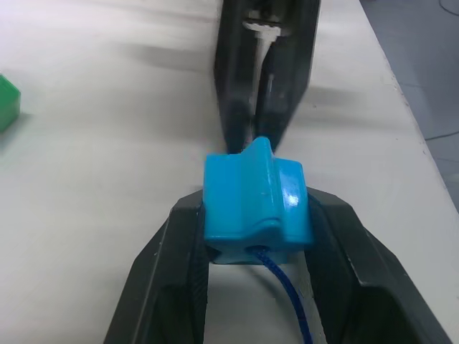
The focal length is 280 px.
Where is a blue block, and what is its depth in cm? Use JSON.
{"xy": [255, 195], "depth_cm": 7.8}
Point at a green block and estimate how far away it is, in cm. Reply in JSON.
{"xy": [10, 94], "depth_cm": 10.9}
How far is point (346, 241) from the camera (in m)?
0.064
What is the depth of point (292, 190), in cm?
8.4
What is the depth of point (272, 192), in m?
0.076
